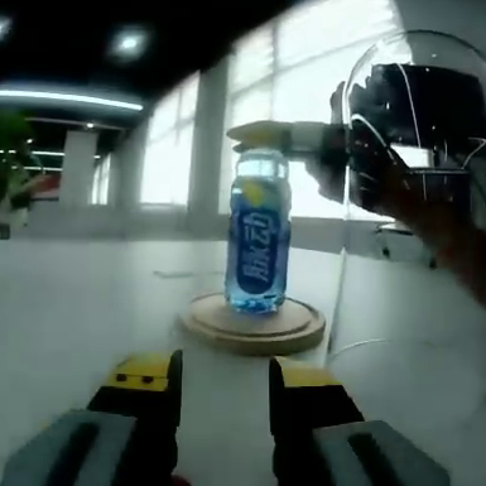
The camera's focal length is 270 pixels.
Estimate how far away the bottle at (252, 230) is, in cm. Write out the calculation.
True span ~ 6.6 cm
Endpoints: (230, 229), (289, 232)
Span in the image = sqrt((289 - 230)**2 + (232 - 229)**2) = 59 px
Distance from the camera = focal length * true span / span in the image = 270 * 6.6 / 59 = 30.2 cm
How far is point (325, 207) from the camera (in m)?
1.611
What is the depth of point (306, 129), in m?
0.259
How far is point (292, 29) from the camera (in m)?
1.649
